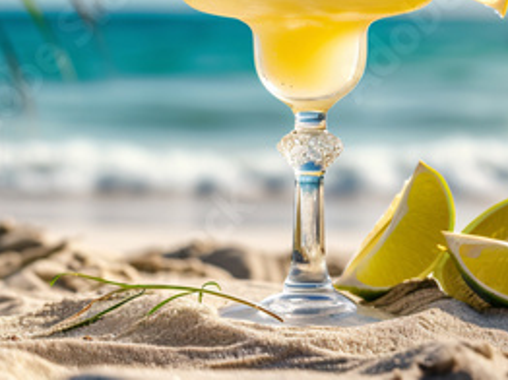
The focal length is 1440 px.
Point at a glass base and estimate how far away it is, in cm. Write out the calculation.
Position in the image: (307, 309)
Opposite edges: (223, 309), (381, 315)
Size in the image = √((381 - 223)² + (315 - 309)²) = 158 px
Real size ≈ 6.4 cm
Depth = focal length × real size / size in the image = 1440 × 6.4 / 158 = 58.3 cm
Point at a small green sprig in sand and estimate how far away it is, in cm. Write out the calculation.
Position in the image: (140, 291)
Opposite edges: (51, 284), (280, 316)
Size in the image = √((280 - 51)² + (316 - 284)²) = 231 px
Real size ≈ 9.7 cm
Depth = focal length × real size / size in the image = 1440 × 9.7 / 231 = 60.5 cm
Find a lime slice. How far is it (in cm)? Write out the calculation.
Position in the image: (404, 237)
Opposite edges: (359, 295), (444, 181)
Size in the image = √((444 - 359)² + (295 - 181)²) = 142 px
Real size ≈ 6.1 cm
Depth = focal length × real size / size in the image = 1440 × 6.1 / 142 = 61.9 cm
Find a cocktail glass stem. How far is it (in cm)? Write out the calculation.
Position in the image: (309, 225)
Opposite edges: (309, 113), (309, 322)
Size in the image = 322 - 113 = 209 px
Real size ≈ 8.8 cm
Depth = focal length × real size / size in the image = 1440 × 8.8 / 209 = 60.6 cm
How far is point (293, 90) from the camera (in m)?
0.620
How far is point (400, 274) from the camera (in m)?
0.620
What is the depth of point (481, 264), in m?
0.576
